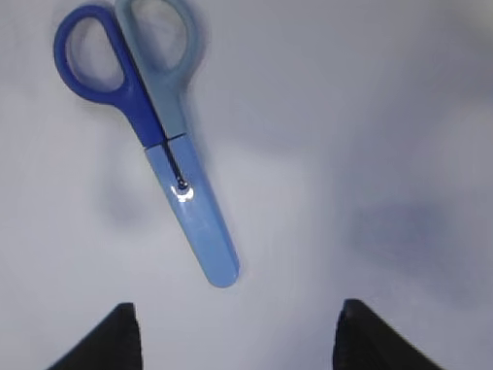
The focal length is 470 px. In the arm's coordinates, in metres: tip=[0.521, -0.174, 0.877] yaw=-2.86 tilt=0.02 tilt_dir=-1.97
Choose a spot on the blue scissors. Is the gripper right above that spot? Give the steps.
Blue scissors: at (147, 96)
Going straight down, the gripper lands at: (230, 195)
Error right in the picture ≈ -0.031 m
Error up in the picture ≈ 0.041 m
Picture right, in the arm's axes = (cos(yaw), sin(yaw)) = (cos(-2.86), sin(-2.86)) = (-0.961, -0.278)
Picture up, in the arm's axes = (-sin(yaw), cos(yaw)) = (0.278, -0.961)
Move = error right · picture right + error up · picture up = -0.031 · (-0.961, -0.278) + 0.041 · (0.278, -0.961) = (0.041, -0.031) m
Goal = tip + move = (0.521, -0.174) + (0.041, -0.031) = (0.562, -0.205) m
Length of the move = √(0.041² + (-0.031)²) = 0.051 m
Lined up (within 0.02 m)? 0.051 ≥ 0.02, so no
